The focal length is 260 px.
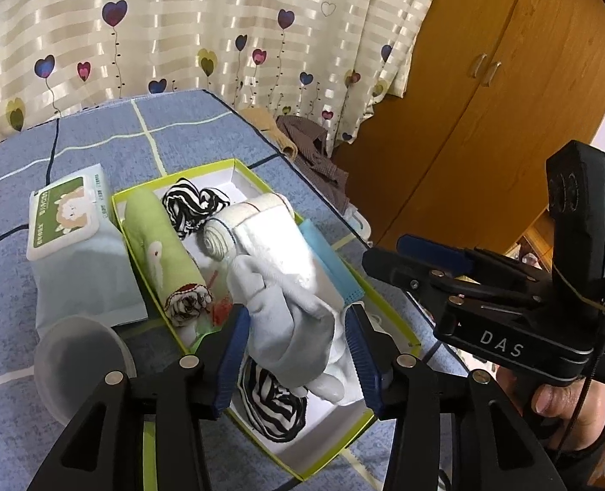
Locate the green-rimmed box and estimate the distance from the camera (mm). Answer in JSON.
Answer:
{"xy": [339, 448], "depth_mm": 136}

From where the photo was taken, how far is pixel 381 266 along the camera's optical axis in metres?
0.149

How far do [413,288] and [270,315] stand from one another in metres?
0.076

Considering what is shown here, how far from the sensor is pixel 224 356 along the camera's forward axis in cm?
8.1

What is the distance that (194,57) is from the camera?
479mm

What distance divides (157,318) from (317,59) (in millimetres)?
841

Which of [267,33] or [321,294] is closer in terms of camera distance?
[321,294]

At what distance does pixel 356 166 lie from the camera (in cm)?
104.4

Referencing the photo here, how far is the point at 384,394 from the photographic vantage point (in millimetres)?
67

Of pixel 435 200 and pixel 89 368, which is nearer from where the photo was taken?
pixel 89 368

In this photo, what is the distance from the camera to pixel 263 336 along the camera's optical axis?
12.6 centimetres

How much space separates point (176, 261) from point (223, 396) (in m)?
0.114

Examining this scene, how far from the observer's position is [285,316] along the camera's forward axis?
4.94 inches

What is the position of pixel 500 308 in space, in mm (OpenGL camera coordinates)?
(84, -27, -85)

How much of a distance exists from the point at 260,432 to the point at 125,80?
0.688 m

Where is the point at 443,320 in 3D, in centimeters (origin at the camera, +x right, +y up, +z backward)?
(5.9, -3.1, -9.5)

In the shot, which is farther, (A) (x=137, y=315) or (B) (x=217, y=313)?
(B) (x=217, y=313)

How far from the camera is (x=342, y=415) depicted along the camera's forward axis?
0.173 m
